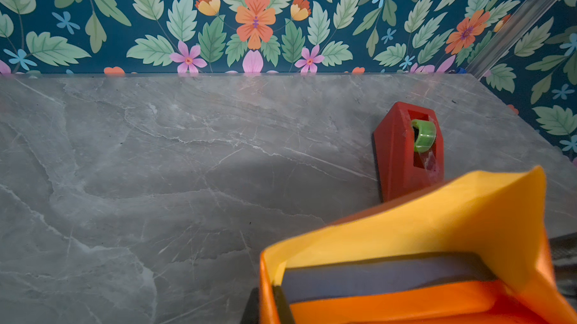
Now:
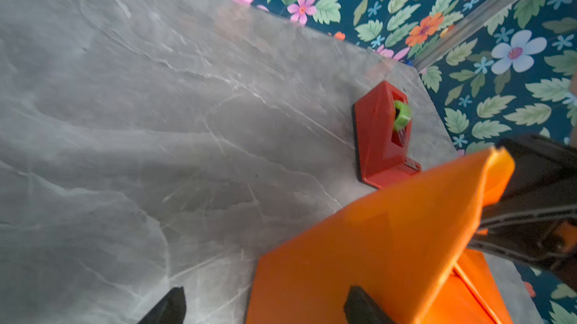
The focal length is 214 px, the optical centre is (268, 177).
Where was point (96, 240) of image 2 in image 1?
[102, 289]
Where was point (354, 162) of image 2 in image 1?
[375, 195]
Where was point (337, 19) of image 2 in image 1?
[349, 57]
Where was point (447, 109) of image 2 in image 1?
[537, 109]
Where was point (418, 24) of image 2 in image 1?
[454, 30]
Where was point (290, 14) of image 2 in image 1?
[299, 68]
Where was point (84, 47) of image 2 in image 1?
[122, 142]
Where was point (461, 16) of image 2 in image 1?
[517, 2]
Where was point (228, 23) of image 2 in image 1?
[235, 94]
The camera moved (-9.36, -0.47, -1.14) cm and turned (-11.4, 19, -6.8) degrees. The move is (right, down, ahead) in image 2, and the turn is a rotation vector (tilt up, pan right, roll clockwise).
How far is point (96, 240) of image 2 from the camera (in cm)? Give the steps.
Same point in image 1: (102, 289)
Lens distortion: small, but non-square pixels can throw off triangulation
Depth by eye ≈ 16.3 cm
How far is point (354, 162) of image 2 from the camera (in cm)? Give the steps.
Same point in image 1: (375, 195)
Lens distortion: small
Without the rotation = (375, 195) rotated by (11.4, -19, 6.8) degrees = (296, 160)
Parallax in x = 296 - 354 = -58 px
Pixels from centre = 296 - 268 = 28 px
Depth = (focal length × move right - pixels from centre × move ahead) / parallax = (214 × (-9.36) - 28 × (-1.14)) / (-58) = (-2003.04 - (-31.92)) / (-58) = -1971.12 / (-58) = 34.0 cm
